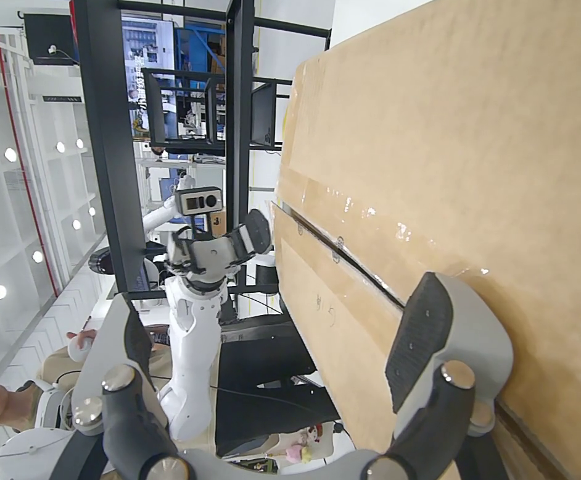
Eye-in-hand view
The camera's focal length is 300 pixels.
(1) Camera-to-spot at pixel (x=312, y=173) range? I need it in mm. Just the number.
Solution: 223
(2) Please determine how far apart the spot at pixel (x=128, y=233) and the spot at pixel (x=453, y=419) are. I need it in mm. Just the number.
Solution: 875
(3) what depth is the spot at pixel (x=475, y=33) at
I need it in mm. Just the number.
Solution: 90
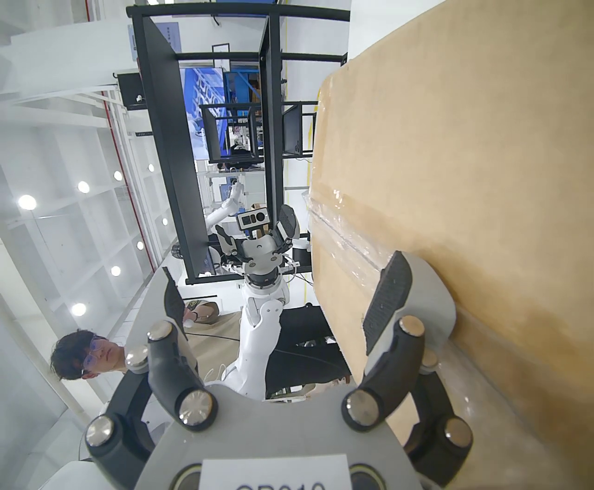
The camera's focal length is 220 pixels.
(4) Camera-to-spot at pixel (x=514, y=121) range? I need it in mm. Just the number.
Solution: 61
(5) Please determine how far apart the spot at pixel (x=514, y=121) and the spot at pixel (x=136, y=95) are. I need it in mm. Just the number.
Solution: 3633
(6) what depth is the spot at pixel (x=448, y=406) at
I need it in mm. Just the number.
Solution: 66
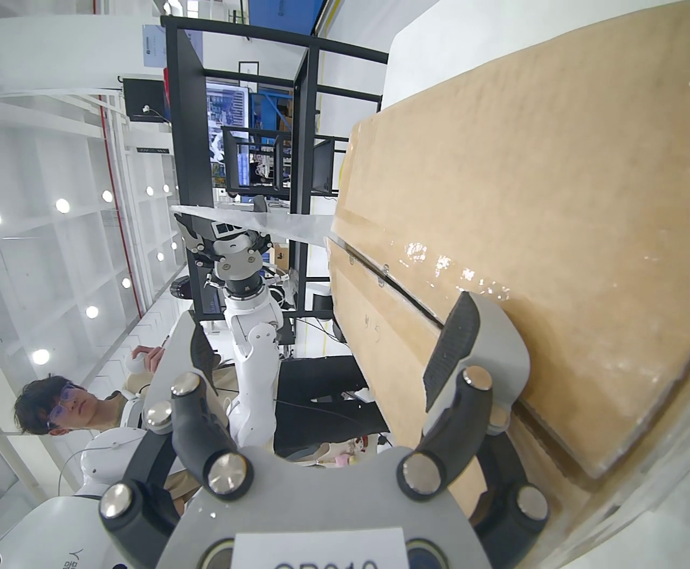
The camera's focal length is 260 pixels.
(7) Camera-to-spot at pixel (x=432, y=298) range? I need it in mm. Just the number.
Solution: 135
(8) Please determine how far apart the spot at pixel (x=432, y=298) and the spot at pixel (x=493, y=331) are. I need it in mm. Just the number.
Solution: 55
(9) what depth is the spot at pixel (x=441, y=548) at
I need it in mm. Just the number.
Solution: 47
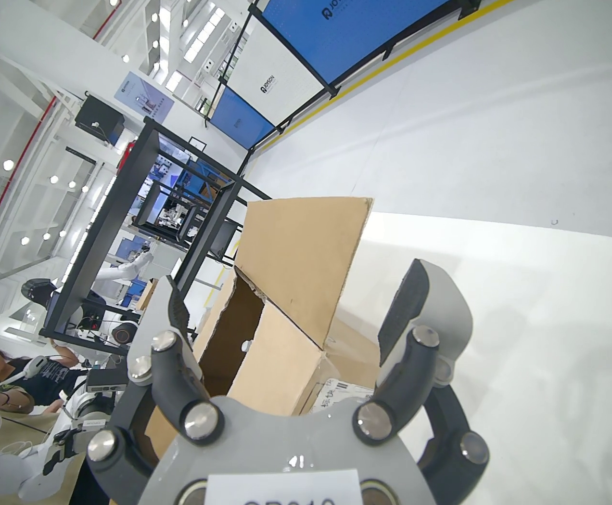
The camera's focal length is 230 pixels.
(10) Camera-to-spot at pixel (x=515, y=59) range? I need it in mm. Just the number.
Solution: 1037
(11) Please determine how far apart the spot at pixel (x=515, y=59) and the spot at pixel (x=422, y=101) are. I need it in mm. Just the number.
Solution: 510
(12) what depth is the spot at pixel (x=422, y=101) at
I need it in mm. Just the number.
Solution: 1455
